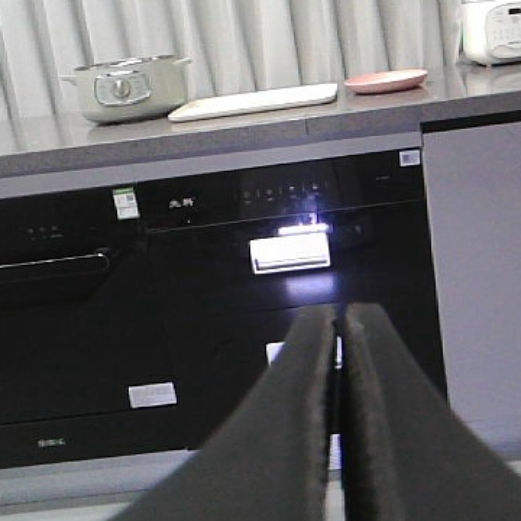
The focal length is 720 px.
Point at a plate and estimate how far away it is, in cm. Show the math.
Location: (388, 81)
Edges: (349, 86), (424, 77)
Apparent size = √((424 - 349)² + (86 - 77)²) = 76 px
Actual size ≈ 17.1 cm
Depth = focal length · actual size / apparent size = 720 · 17.1 / 76 = 162.0 cm
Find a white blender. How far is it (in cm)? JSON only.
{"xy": [504, 20], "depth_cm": 179.1}
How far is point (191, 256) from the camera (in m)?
1.517
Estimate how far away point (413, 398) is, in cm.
8.7
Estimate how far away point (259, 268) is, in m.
1.523
